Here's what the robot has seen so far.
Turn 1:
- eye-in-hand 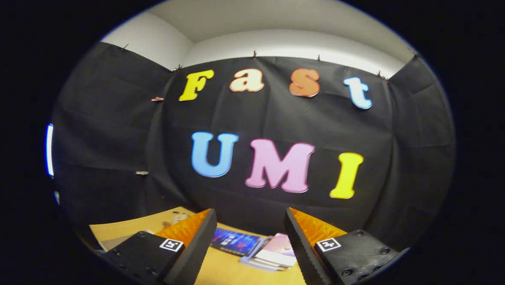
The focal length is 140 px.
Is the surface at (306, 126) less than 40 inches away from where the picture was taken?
yes
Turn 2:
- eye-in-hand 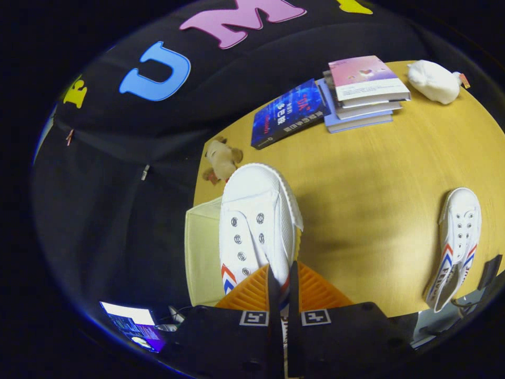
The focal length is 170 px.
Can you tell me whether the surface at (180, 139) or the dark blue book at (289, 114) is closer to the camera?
Looks like the dark blue book at (289, 114).
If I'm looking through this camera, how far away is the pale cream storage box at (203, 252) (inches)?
That's 15.0 inches.
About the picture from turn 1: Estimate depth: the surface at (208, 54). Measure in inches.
Roughly 46.2 inches from the viewpoint.
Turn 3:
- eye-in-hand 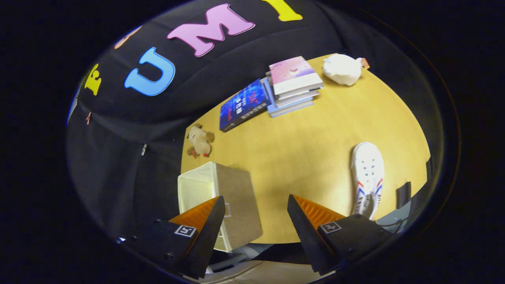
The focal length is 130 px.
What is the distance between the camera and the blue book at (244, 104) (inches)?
Roughly 19.4 inches.
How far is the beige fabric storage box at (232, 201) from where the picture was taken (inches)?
I'd estimate 11.3 inches.
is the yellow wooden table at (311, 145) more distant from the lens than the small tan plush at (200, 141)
no
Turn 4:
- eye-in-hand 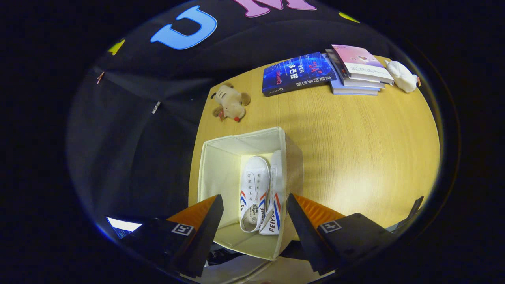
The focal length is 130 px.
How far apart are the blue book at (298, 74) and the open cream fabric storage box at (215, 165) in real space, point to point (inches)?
16.3 inches or so.
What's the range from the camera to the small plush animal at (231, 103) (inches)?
Its depth is about 18.3 inches.
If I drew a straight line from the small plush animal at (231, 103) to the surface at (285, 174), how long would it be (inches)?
Approximately 15.6 inches.
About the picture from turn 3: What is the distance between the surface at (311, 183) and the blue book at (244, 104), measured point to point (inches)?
It comes to 16.0 inches.
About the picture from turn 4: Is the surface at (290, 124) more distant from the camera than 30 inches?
no
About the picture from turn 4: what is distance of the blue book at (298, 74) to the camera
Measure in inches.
Around 13.7 inches.
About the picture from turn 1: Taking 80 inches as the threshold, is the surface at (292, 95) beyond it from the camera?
no
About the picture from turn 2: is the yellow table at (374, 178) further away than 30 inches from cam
no
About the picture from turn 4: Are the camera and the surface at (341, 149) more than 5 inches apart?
yes
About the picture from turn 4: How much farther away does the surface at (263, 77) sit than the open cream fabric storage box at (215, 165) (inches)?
About 5.4 inches further away.
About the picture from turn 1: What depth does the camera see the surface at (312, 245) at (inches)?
It's about 2.4 inches away.
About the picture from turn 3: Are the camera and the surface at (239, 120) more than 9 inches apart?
yes
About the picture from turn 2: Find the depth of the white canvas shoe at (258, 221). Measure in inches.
It's about 5.5 inches away.
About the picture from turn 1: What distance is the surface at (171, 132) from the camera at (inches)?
Approximately 40.3 inches.
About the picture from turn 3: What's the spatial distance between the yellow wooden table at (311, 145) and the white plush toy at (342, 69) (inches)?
About 12.8 inches.
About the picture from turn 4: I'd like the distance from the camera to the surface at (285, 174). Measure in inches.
The camera is 7.1 inches from the surface at (285, 174).
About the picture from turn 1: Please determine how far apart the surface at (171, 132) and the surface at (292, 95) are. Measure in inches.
Straight line: 37.7 inches.
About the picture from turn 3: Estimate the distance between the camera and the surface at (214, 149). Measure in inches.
Around 23.1 inches.
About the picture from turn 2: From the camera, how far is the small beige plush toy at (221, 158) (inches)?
23.1 inches or so.
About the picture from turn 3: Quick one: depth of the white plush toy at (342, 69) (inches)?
It's about 10.8 inches away.
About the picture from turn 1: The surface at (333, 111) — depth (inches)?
Roughly 28.4 inches from the viewpoint.
